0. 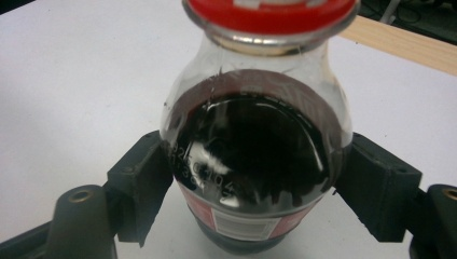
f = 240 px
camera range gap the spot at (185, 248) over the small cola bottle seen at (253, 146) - 8 cm
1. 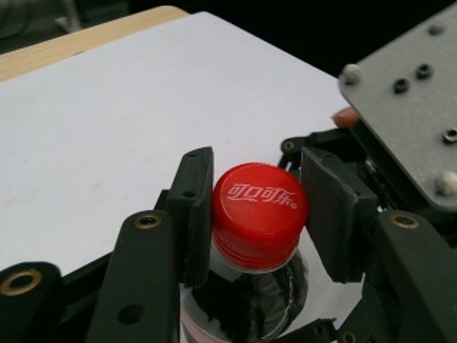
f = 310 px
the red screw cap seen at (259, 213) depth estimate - 10 cm
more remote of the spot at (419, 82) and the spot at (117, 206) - the spot at (117, 206)
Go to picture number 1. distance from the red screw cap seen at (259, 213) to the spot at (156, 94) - 35 cm
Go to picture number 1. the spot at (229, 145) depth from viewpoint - 37 cm
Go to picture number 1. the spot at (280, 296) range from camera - 14 cm
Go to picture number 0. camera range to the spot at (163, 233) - 15 cm
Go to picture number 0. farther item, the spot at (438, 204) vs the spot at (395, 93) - the spot at (395, 93)
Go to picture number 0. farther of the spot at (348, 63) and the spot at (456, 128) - the spot at (348, 63)
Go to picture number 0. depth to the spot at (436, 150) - 19 cm
